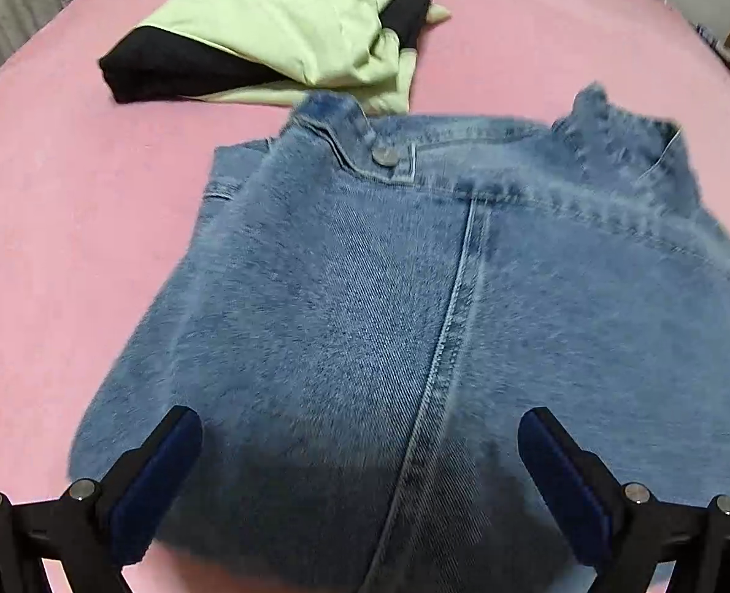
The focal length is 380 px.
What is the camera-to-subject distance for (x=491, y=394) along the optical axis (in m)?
0.15

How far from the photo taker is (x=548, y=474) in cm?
8.7

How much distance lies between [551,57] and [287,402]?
1.445 feet

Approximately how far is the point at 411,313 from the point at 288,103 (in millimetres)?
191

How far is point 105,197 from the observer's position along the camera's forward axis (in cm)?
21.2

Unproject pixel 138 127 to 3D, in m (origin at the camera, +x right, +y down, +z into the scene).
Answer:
(-0.182, -0.138, 0.244)

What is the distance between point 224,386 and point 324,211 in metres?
0.10

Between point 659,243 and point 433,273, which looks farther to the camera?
point 659,243

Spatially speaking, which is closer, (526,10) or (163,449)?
(163,449)

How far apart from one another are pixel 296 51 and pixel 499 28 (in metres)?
0.28

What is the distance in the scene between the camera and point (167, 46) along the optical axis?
22.4 cm

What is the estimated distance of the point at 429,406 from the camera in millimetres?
146

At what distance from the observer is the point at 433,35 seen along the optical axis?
1.037 ft

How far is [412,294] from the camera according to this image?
6.67 inches

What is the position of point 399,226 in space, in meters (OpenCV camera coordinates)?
(0.017, -0.035, 0.187)

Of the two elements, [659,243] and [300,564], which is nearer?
[300,564]

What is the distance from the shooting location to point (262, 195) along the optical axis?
17.6cm
